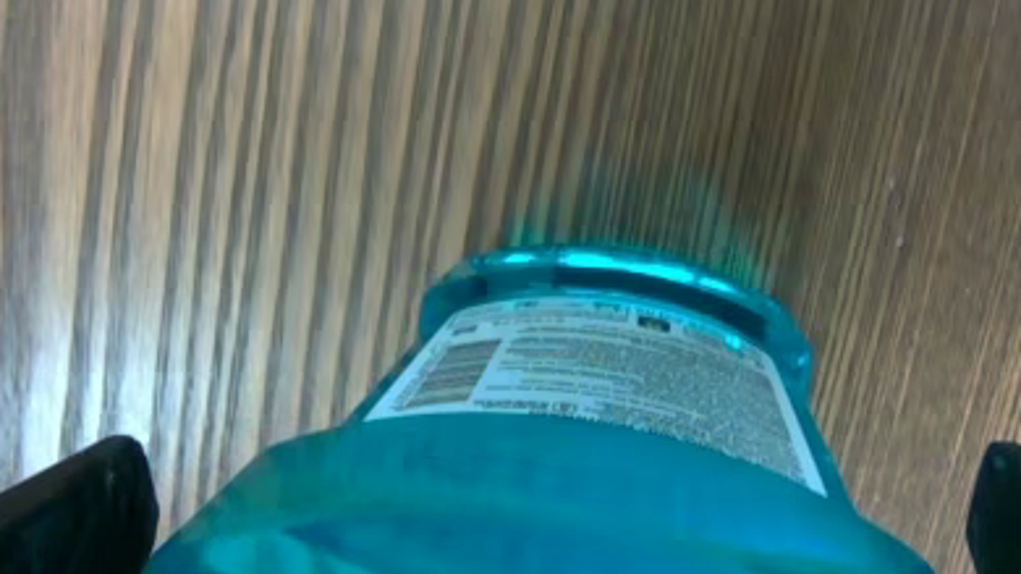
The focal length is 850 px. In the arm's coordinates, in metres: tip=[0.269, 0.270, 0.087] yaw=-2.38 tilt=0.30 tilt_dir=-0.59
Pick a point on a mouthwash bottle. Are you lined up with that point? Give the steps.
Mouthwash bottle: at (574, 488)
Where the gripper would land: (585, 314)
Offset right in the picture ≈ 0.002 m
Offset up in the picture ≈ 0.008 m (measured parallel to the ground, though from here the point appears below the landing spot)
Picture right, in the arm's axes = (cos(yaw), sin(yaw)) = (cos(-2.38), sin(-2.38)) = (-0.724, -0.690)
Picture up, in the arm's axes = (-sin(yaw), cos(yaw)) = (0.690, -0.724)
Move = offset right × picture right + offset up × picture up = 0.002 × (-0.724, -0.690) + 0.008 × (0.690, -0.724) = (0.004, -0.007) m
New position = tip + move = (0.269, 0.270) + (0.004, -0.007) = (0.273, 0.263) m
Length of the move = √(0.004² + (-0.007)²) = 0.008 m
Lined up (within 0.02 m)? 0.008 < 0.02, so yes
